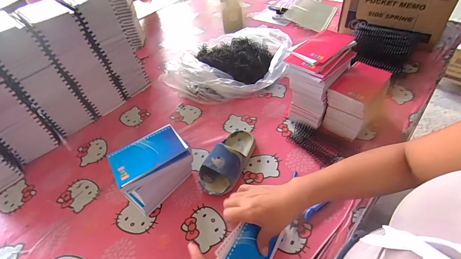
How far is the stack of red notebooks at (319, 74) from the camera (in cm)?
60.7
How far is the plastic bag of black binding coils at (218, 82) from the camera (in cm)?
76.2
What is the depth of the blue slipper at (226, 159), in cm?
55.0
